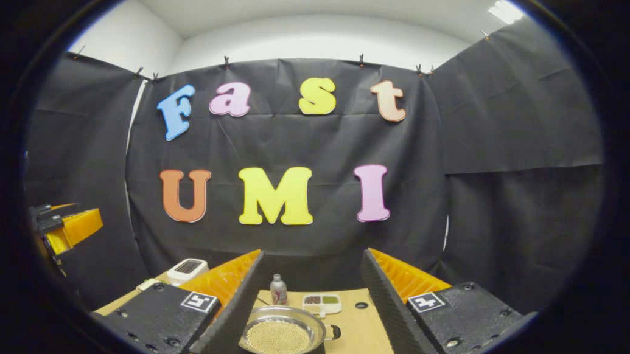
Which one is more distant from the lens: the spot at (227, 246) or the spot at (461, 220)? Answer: the spot at (227, 246)
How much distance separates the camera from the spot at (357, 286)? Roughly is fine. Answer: 85 cm
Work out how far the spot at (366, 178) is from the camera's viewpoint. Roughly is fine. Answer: 89 cm
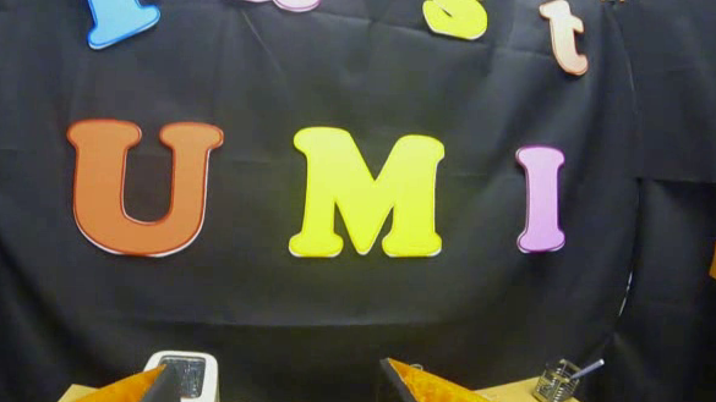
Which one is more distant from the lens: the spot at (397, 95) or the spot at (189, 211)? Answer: the spot at (397, 95)
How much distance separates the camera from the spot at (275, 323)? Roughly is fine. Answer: 78 cm
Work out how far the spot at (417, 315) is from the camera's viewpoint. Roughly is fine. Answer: 89 cm
